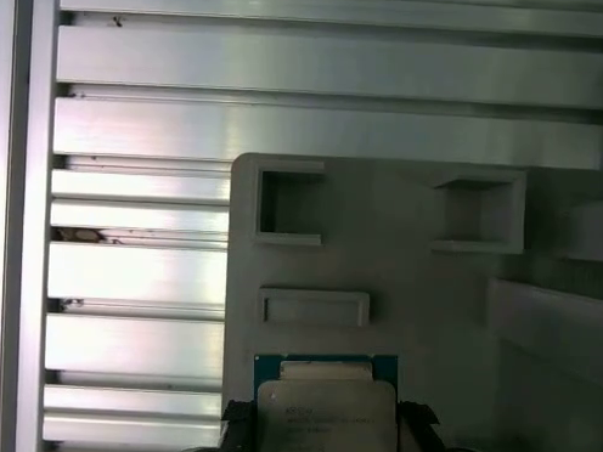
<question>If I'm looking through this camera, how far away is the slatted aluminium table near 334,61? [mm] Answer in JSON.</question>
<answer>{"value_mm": 263}</answer>
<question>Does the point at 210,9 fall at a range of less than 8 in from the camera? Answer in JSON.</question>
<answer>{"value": false}</answer>
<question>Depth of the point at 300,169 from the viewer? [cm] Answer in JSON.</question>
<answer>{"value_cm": 22.0}</answer>
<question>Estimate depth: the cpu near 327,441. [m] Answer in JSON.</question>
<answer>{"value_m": 0.140}</answer>
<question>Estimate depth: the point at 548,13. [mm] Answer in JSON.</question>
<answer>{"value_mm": 265}</answer>
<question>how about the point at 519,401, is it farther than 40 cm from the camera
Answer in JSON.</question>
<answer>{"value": false}</answer>
